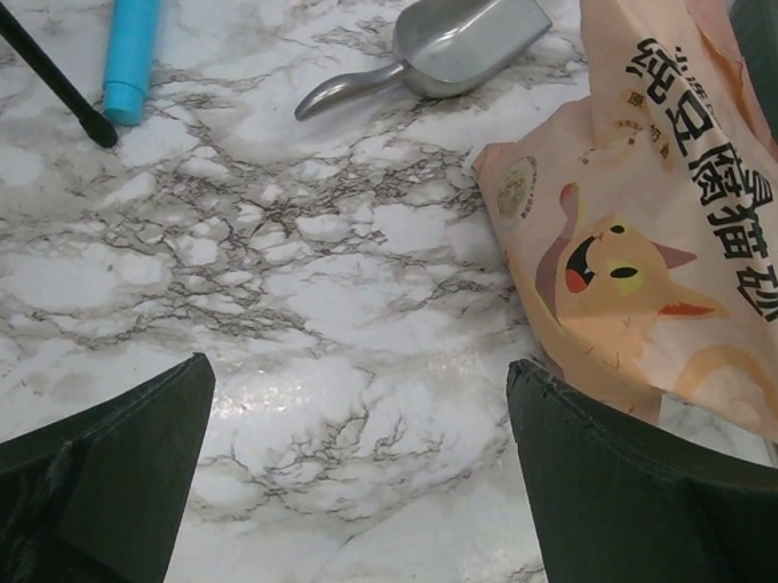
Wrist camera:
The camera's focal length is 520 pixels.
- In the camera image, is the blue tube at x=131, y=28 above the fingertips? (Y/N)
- Y.
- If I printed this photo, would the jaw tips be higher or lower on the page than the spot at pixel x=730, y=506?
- Higher.
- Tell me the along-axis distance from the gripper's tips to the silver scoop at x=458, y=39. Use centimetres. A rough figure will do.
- 37 cm.
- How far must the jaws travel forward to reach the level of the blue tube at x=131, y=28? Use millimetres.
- 329 mm.
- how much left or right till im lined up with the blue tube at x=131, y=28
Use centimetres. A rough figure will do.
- Left: 18 cm.
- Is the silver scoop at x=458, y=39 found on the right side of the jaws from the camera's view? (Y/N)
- Y.
